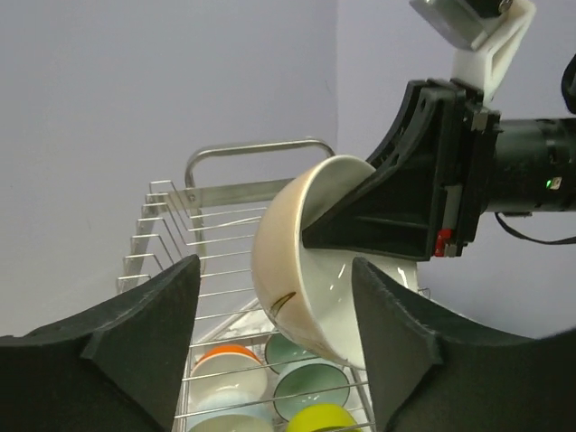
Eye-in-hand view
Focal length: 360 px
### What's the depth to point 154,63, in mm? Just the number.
487

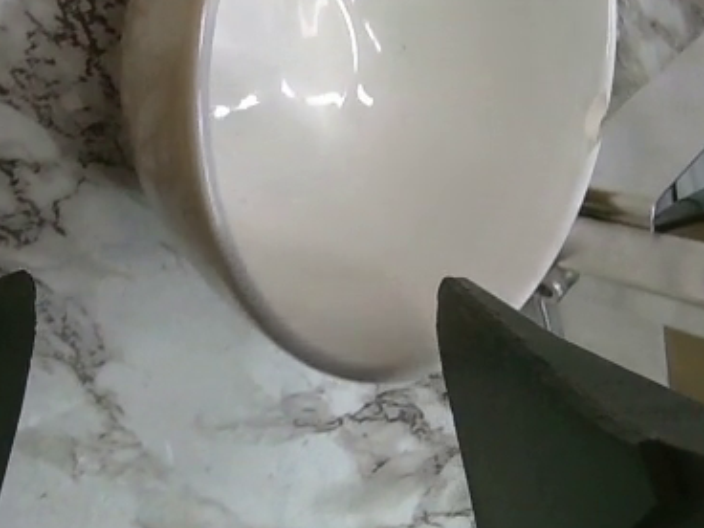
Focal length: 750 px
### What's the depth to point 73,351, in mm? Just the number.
170

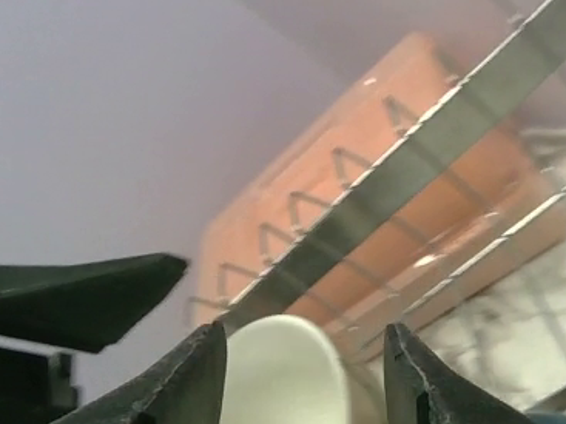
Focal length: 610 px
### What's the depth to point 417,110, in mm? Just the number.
582

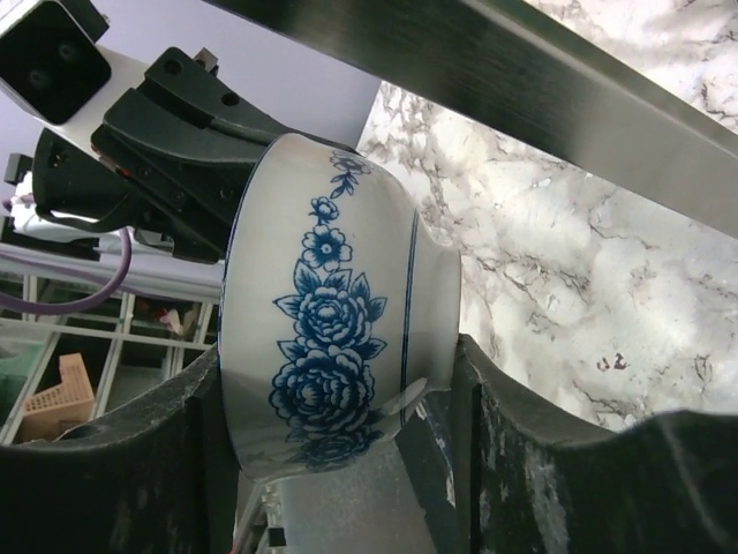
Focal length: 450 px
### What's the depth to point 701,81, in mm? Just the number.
255

